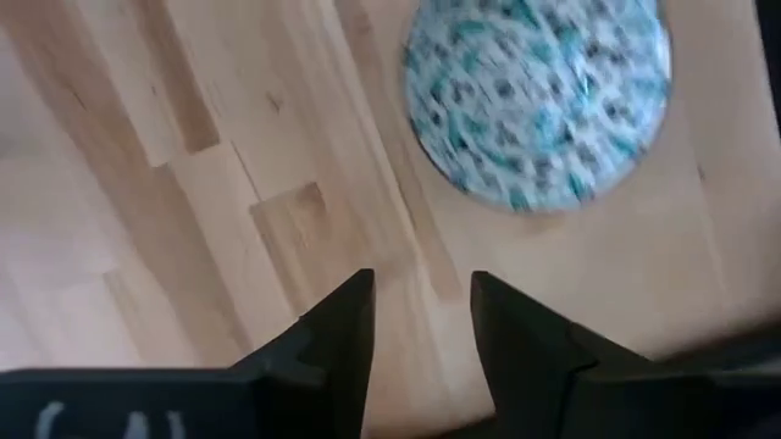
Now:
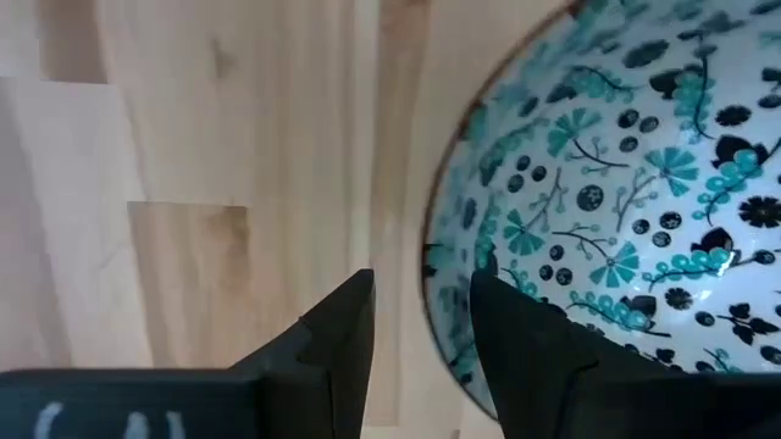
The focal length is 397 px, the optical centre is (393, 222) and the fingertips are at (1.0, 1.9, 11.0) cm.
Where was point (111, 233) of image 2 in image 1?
[245, 229]
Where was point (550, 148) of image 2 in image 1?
[465, 68]
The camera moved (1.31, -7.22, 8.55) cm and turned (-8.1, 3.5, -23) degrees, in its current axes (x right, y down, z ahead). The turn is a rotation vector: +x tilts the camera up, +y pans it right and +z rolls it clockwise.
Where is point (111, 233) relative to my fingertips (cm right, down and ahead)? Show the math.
In image 1: (245, 229)
Lens distortion: small
Without the rotation = (245, 229) rotated by (8.1, -3.5, 23) degrees = (235, 107)
Shift in y = 107 − 233 = -126 px
Pixels from centre = 107 − 222 = -115 px
Depth = (focal length × move down − pixels from centre × move ahead) ÷ shift = (397 × (-7.22) − (-115) × 8.55) ÷ (-126) = (-2866.34 − (-983.25)) ÷ (-126) = -1883.09 ÷ (-126) = 14.9 cm
Right of the camera = (x − centre x) × depth ÷ focal length = (111 − 393) × 14.9 ÷ 397 = -10.6 cm
Down from the camera = (y − centre y) × depth ÷ focal length = (233 − 222) × 14.9 ÷ 397 = 0.4 cm
From the fingertips = (right, down, depth) − fingertips = (-10.6, 0.4, 14.9) − (1.0, 1.9, 11.0) = (-11.6, -1.5, 3.9) cm
Between the fingers? no
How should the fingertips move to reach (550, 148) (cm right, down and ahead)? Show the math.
In image 1: (465, 68)
Lens distortion: small
Without the rotation = (465, 68) rotated by (8.1, -3.5, 23) degrees = (513, 42)
Shift in y = 42 − 148 = -106 px
Pixels from centre = 42 − 222 = -180 px
Depth = (focal length × move down − pixels from centre × move ahead) ÷ shift = (397 × (-7.22) − (-180) × 8.55) ÷ (-106) = (-2866.34 − (-1539)) ÷ (-106) = -1327.34 ÷ (-106) = 12.5 cm
Right of the camera = (x − centre x) × depth ÷ focal length = (550 − 393) × 12.5 ÷ 397 = 4.9 cm
Down from the camera = (y − centre y) × depth ÷ focal length = (148 − 222) × 12.5 ÷ 397 = -2.3 cm
From the fingertips = (right, down, depth) − fingertips = (4.9, -2.3, 12.5) − (1.0, 1.9, 11.0) = (3.9, -4.2, 1.5) cm
Between the fingers? no
